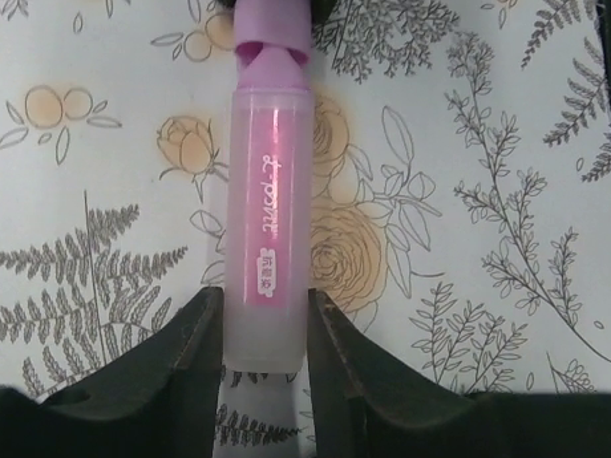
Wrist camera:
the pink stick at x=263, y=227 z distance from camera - 0.14 m
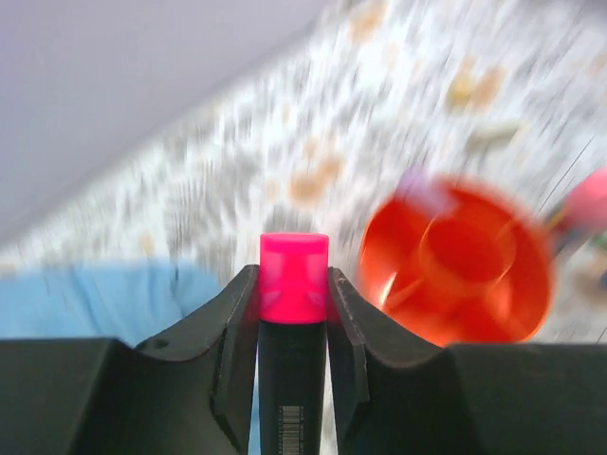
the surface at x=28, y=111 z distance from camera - 0.37 m
